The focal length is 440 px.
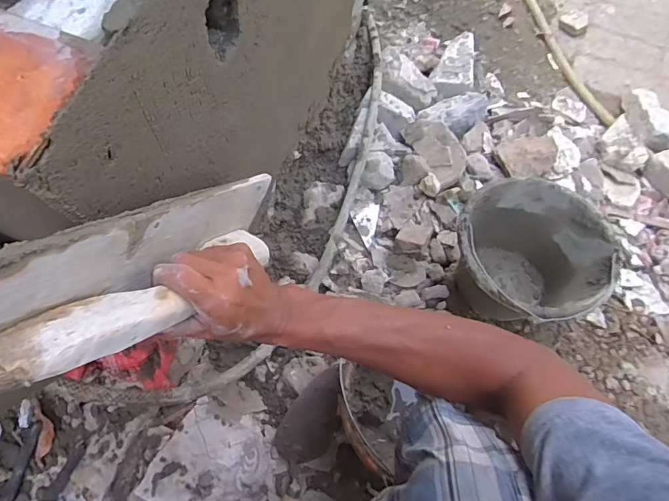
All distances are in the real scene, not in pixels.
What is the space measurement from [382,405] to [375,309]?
0.361m

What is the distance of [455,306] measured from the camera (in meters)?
0.899

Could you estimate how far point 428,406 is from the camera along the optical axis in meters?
0.439

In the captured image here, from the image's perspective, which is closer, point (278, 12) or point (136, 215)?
point (136, 215)

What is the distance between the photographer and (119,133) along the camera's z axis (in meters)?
0.300

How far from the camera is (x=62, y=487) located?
56.9cm

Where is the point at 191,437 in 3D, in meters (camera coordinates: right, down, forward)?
(-0.231, 0.298, 0.682)

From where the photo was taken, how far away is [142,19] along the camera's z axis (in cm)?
27.7

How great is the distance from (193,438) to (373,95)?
2.584ft

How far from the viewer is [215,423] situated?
0.702 meters

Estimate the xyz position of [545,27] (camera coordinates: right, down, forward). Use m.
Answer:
(0.562, -0.610, 1.302)

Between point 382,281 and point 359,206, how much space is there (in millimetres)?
178

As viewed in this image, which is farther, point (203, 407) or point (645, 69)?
point (645, 69)

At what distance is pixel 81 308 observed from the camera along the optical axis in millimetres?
274

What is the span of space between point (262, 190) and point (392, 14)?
92.0 cm

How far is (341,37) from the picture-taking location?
93.8 centimetres

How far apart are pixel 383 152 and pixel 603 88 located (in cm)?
66.8

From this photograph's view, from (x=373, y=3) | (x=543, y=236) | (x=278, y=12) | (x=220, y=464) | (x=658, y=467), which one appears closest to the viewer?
(x=658, y=467)

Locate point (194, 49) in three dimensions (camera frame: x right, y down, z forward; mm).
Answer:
(-119, -169, 359)

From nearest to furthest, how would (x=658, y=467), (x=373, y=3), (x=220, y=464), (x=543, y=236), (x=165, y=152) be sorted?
(x=658, y=467), (x=165, y=152), (x=220, y=464), (x=543, y=236), (x=373, y=3)

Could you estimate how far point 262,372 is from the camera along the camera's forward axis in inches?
30.60

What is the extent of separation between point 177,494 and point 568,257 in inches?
30.18

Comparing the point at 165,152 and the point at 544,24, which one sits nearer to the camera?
the point at 165,152
